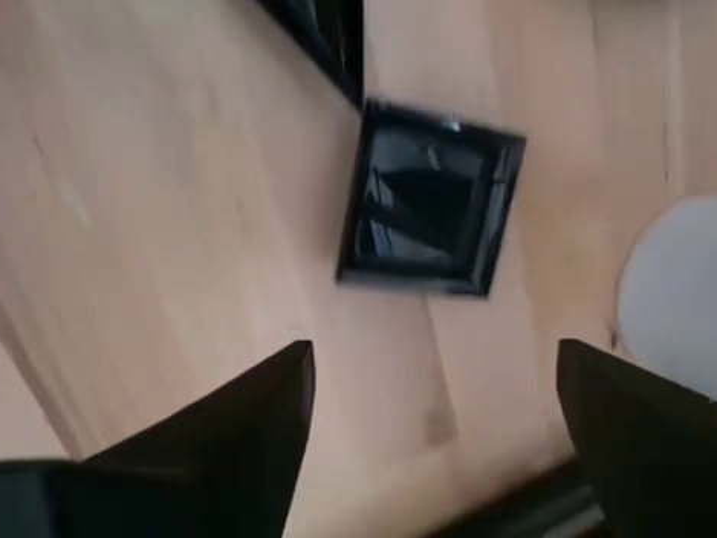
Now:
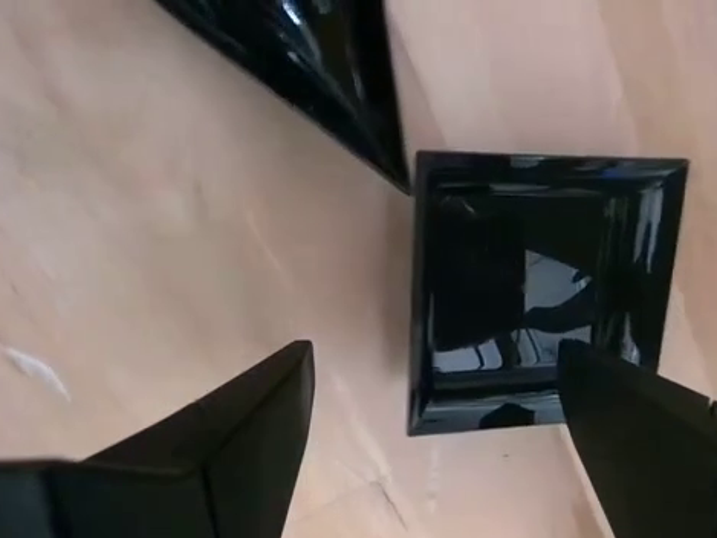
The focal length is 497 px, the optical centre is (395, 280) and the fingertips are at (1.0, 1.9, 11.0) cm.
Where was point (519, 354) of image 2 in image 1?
[407, 250]
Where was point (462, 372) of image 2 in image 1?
[371, 255]
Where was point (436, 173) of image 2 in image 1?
[375, 114]
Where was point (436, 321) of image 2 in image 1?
[361, 222]
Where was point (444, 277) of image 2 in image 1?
[369, 196]
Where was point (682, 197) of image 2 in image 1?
[519, 159]
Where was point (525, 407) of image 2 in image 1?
[409, 282]
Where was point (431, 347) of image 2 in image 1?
[355, 235]
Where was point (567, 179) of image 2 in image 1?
[454, 132]
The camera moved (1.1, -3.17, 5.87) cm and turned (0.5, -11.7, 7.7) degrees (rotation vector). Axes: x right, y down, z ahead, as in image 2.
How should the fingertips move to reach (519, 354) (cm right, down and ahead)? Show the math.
In image 1: (407, 250)
Lens distortion: small
Without the rotation = (407, 250) rotated by (-0.5, 11.7, -7.7) degrees = (506, 245)
Parallax in y = 245 - 354 = -109 px
Pixels from centre = 245 - 280 = -35 px
Depth = (focal length * move down - pixels from centre * move ahead) / parallax = (497 * (-3.17) - (-35) * 5.87) / (-109) = (-1575.49 - (-205.45)) / (-109) = -1370.04 / (-109) = 12.6 cm
Right of the camera = (x - centre x) * depth / focal length = (519 - 395) * 12.6 / 497 = 3.1 cm
Down from the camera = (y - centre y) * depth / focal length = (354 - 280) * 12.6 / 497 = 1.9 cm
Offset = (right, down, depth) - fingertips = (3.1, 1.9, 12.6) - (1.0, 1.9, 11.0) = (2.1, 0.0, 1.6) cm
Between the fingers? no
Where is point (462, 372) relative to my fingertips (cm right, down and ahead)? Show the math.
In image 1: (371, 255)
Lens distortion: small
Without the rotation = (371, 255) rotated by (-0.5, 11.7, -7.7) degrees = (470, 256)
Parallax in y = 256 - 372 = -116 px
Pixels from centre = 256 - 280 = -24 px
Depth = (focal length * move down - pixels from centre * move ahead) / parallax = (497 * (-3.17) - (-24) * 5.87) / (-116) = (-1575.49 - (-140.88)) / (-116) = -1434.61 / (-116) = 12.4 cm
Right of the camera = (x - centre x) * depth / focal length = (462 - 395) * 12.4 / 497 = 1.7 cm
Down from the camera = (y - centre y) * depth / focal length = (372 - 280) * 12.4 / 497 = 2.3 cm
Offset = (right, down, depth) - fingertips = (1.7, 2.3, 12.4) - (1.0, 1.9, 11.0) = (0.7, 0.4, 1.4) cm
Between the fingers? maybe
